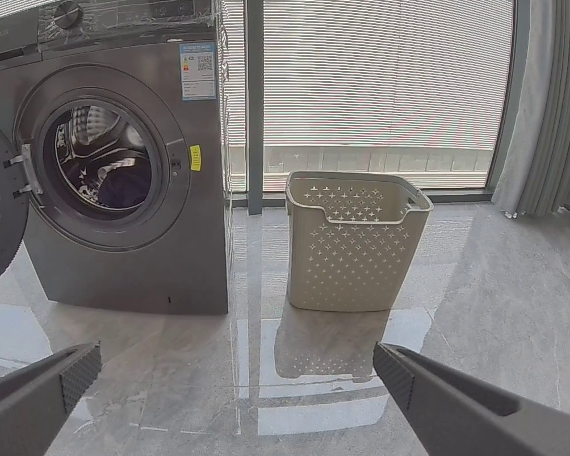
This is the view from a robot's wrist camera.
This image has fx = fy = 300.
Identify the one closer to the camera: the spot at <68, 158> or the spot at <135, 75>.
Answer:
spot at <135, 75>
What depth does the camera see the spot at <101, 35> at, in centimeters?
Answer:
41.3
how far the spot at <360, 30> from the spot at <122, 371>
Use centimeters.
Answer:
151.7
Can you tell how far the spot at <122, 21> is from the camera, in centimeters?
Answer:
40.8
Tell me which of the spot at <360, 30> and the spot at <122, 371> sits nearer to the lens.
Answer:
spot at <122, 371>
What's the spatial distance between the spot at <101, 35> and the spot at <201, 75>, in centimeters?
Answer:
21.4
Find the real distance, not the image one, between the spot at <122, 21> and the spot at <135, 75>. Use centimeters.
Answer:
10.8
